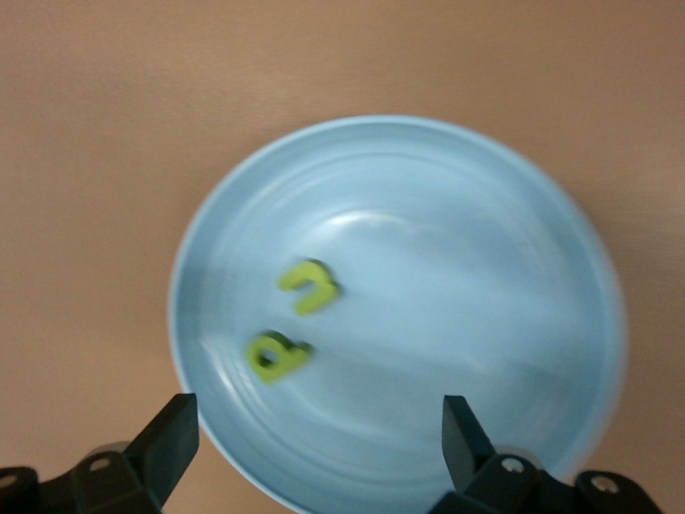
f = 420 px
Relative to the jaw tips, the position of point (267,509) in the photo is lower.
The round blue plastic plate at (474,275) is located 93 mm from the end effector's fingertips.
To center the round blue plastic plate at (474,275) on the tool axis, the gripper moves 70 mm right and 53 mm up.
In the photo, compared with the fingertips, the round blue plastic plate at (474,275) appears higher.
